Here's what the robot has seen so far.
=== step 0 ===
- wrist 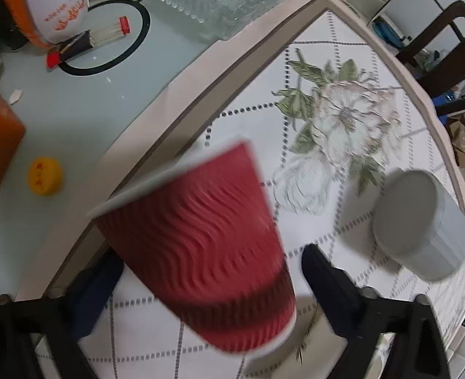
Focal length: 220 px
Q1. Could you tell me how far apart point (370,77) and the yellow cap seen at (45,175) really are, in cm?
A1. 32.1cm

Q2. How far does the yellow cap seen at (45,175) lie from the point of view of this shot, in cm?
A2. 11.9cm

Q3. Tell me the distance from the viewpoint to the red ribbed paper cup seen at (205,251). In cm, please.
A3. 7.7cm

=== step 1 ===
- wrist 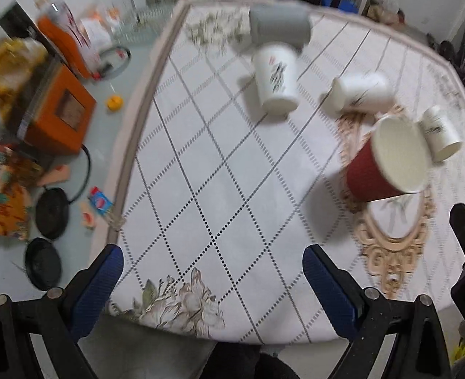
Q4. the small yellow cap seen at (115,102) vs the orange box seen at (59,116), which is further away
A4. The small yellow cap

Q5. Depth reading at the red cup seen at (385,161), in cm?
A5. 18.7cm

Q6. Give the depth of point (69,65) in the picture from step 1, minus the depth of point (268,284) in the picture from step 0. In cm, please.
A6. 22.0cm

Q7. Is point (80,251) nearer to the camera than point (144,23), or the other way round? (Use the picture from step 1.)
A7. Point (80,251)

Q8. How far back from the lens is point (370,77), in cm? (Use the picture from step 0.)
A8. 19.1cm

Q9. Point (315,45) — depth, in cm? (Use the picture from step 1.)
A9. 36.7cm

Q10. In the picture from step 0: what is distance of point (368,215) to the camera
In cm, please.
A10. 18.4cm

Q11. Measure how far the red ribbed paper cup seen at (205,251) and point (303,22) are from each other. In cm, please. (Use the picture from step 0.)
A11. 23.5cm

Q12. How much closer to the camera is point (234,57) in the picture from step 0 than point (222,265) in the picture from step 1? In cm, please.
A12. 10.9cm

